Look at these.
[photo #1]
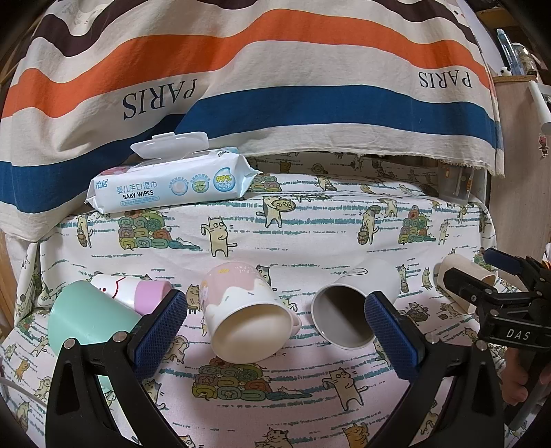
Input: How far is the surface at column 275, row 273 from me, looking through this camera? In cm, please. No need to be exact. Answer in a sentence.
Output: The camera's distance to the surface at column 275, row 273 comes out to 27 centimeters.
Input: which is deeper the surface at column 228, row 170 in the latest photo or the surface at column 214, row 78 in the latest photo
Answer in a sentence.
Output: Of the surface at column 228, row 170 in the latest photo and the surface at column 214, row 78 in the latest photo, the more remote from the camera is the surface at column 214, row 78 in the latest photo.
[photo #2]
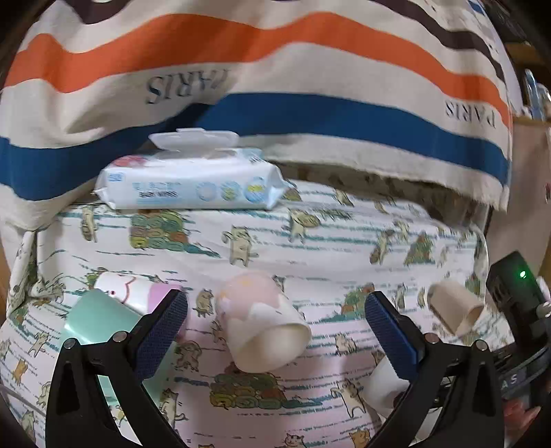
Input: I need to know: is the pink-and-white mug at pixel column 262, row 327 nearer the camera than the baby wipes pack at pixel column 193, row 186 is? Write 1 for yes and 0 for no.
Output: 1
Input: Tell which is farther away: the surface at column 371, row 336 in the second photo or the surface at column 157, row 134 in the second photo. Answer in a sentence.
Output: As for the surface at column 371, row 336 in the second photo and the surface at column 157, row 134 in the second photo, the farther away is the surface at column 371, row 336 in the second photo.
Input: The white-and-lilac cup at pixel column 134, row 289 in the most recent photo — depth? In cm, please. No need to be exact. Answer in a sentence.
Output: From the lens, the white-and-lilac cup at pixel column 134, row 289 in the most recent photo is about 19 centimeters away.
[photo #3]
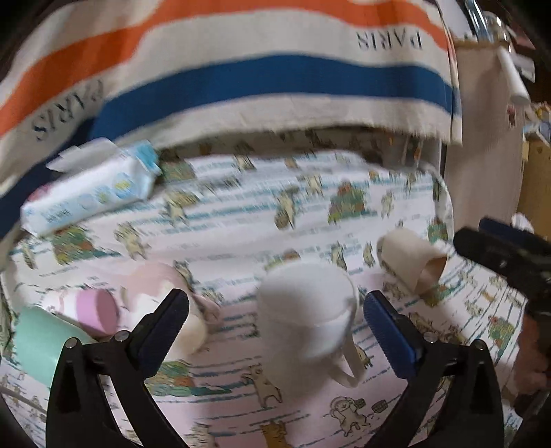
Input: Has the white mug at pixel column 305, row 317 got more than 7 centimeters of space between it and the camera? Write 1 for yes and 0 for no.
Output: 1
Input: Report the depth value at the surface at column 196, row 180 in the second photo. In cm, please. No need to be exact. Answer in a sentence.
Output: From where the picture was taken, the surface at column 196, row 180 in the second photo is about 19 centimeters away.
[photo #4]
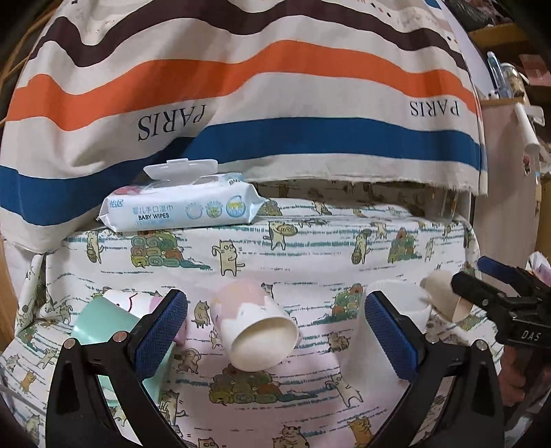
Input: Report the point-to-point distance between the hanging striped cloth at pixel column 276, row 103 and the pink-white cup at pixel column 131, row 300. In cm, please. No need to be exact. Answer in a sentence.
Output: The actual distance between the hanging striped cloth at pixel column 276, row 103 and the pink-white cup at pixel column 131, row 300 is close to 34 centimeters.
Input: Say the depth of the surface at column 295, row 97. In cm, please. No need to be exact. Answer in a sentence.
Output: The depth of the surface at column 295, row 97 is 29 centimeters.
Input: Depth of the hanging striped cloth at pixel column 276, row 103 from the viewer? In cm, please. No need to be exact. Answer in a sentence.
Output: In camera coordinates, the hanging striped cloth at pixel column 276, row 103 has a depth of 28 centimeters.
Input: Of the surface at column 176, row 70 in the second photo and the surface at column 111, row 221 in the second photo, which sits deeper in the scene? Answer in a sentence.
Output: Between the surface at column 176, row 70 in the second photo and the surface at column 111, row 221 in the second photo, the object deeper in the scene is the surface at column 111, row 221 in the second photo.
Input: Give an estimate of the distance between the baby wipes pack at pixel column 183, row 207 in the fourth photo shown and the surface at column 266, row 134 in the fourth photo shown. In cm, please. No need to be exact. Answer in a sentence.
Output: The surface at column 266, row 134 in the fourth photo shown lies at a distance from the baby wipes pack at pixel column 183, row 207 in the fourth photo shown of about 17 centimeters.
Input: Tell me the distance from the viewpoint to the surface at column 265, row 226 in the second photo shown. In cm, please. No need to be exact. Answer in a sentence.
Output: The z-distance from the camera to the surface at column 265, row 226 in the second photo shown is 24 centimeters.
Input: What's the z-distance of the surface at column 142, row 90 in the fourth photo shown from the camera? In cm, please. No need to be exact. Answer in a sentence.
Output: From the lens, the surface at column 142, row 90 in the fourth photo shown is about 17 centimeters away.
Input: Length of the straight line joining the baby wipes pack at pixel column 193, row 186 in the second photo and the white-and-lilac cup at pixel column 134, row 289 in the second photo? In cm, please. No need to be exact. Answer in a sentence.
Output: The real-world distance between the baby wipes pack at pixel column 193, row 186 in the second photo and the white-and-lilac cup at pixel column 134, row 289 in the second photo is approximately 13 centimeters.
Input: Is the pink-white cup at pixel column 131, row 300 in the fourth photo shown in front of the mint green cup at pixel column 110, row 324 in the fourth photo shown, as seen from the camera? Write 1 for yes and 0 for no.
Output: 0
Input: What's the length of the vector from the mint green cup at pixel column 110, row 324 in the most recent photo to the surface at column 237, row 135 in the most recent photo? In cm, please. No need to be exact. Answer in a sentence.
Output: In the real scene, the mint green cup at pixel column 110, row 324 in the most recent photo and the surface at column 237, row 135 in the most recent photo are separated by 29 centimeters, point to point.
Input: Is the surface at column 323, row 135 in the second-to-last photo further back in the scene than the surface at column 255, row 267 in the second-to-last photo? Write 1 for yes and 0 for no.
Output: 1
